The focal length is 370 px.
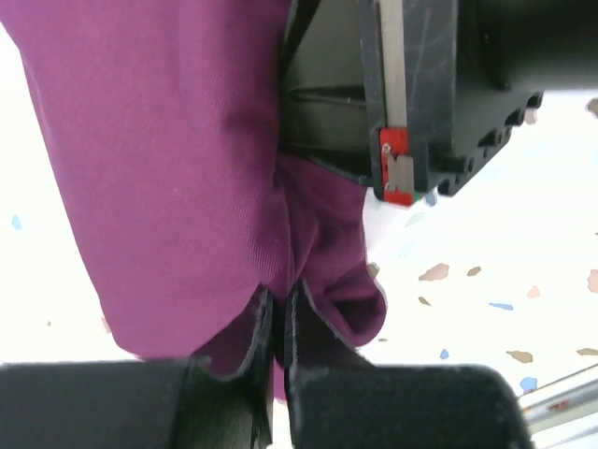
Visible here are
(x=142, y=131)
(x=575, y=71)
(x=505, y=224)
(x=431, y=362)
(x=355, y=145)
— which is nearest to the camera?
(x=575, y=71)

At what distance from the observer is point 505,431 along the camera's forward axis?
3.0 centimetres

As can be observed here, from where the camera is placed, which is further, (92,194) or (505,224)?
(505,224)

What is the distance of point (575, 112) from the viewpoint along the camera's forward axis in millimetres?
176

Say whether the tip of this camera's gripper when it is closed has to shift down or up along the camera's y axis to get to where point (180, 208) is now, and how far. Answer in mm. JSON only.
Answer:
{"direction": "up", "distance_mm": 33}

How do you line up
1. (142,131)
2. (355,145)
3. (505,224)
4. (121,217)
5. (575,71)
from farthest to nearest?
(505,224) > (121,217) > (142,131) > (355,145) > (575,71)

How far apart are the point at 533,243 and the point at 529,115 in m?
0.07

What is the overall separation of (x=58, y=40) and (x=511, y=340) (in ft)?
0.98

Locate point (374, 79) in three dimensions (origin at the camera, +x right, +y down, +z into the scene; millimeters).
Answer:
(15, -32, 79)

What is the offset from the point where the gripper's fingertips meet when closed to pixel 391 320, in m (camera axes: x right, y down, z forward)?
(0.066, 0.038, 0.098)

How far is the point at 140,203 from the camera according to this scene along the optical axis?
176mm

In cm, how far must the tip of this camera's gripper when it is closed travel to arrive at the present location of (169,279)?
7.3

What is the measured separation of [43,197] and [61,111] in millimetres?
112

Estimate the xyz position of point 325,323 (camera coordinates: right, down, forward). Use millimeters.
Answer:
(6, 27, 101)

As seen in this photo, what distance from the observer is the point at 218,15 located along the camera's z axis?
0.401ft

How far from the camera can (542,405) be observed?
257 millimetres

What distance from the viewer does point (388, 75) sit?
0.253 ft

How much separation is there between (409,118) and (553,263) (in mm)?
187

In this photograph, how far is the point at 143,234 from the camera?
0.600ft

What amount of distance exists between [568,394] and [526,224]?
137 millimetres

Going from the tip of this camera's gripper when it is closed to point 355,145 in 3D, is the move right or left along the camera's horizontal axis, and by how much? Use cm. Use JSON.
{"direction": "right", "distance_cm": 2.5}

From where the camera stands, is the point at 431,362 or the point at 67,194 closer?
the point at 67,194

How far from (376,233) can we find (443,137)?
151mm

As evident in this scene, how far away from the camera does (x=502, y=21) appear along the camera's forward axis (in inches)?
2.63

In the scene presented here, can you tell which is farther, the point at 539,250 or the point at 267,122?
the point at 539,250

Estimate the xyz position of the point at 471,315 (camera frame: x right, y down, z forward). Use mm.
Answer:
(107, 57, 234)

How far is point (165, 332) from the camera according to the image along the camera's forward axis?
0.665ft
